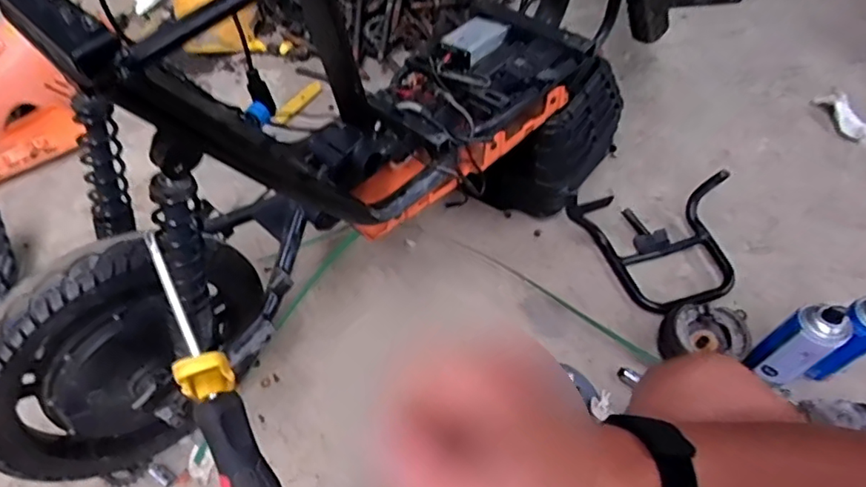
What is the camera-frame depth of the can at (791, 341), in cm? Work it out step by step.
Edge pixels: (758, 376), (844, 307)
True size across the line of sight ~ 15.7 cm
Size in the image = sqrt((844 - 758)**2 + (376 - 307)**2) = 110 px
Focal length ~ 550 px
Depth = focal length * true size / size in the image = 550 * 15.7 / 110 = 78.5 cm
